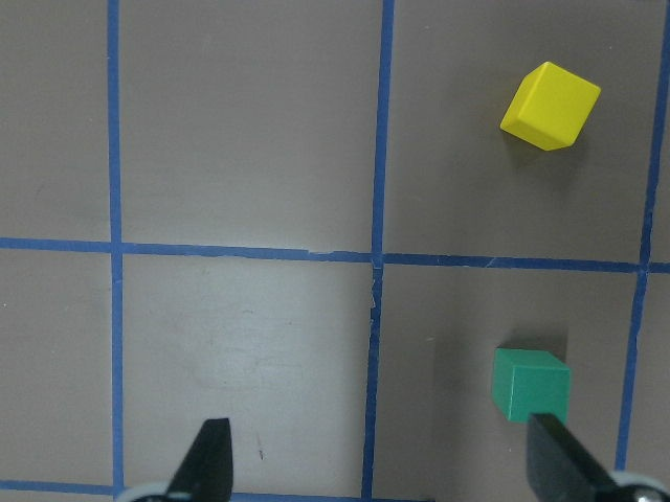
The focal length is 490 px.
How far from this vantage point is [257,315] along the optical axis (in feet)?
1.480

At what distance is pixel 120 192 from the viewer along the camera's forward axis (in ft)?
1.446

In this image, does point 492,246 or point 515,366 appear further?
point 492,246

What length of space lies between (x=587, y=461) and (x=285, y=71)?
0.390 metres

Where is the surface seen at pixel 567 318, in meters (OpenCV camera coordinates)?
(0.212, 0.060, 0.447)

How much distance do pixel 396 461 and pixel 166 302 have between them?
264mm

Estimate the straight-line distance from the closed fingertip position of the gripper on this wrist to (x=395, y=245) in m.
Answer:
0.292

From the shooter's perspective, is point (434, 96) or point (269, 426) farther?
point (269, 426)

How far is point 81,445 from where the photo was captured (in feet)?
1.534

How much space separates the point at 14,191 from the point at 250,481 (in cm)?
35.0

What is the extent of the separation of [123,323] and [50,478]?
0.573ft

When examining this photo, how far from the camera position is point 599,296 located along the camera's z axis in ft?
1.459

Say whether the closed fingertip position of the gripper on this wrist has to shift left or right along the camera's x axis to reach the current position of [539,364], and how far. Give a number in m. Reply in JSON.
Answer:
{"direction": "right", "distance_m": 0.157}

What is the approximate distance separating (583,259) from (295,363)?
281mm

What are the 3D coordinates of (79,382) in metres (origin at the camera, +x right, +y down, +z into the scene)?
(-0.246, 0.123, 0.461)

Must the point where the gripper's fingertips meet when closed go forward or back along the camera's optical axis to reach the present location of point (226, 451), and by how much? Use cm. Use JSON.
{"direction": "back", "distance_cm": 1.9}

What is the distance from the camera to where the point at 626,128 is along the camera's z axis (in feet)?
1.405

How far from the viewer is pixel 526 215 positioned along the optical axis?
438 millimetres

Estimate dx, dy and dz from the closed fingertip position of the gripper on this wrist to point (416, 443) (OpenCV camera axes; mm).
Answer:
(62, 125, 302)

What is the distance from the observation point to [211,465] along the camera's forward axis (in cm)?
12.4

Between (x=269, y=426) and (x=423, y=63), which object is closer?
(x=423, y=63)

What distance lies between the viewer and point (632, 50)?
42.1cm

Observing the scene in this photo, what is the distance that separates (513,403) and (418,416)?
9.4 cm

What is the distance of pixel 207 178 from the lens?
43.8cm

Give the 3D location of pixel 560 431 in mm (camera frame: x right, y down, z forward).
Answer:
(60, 48, 130)
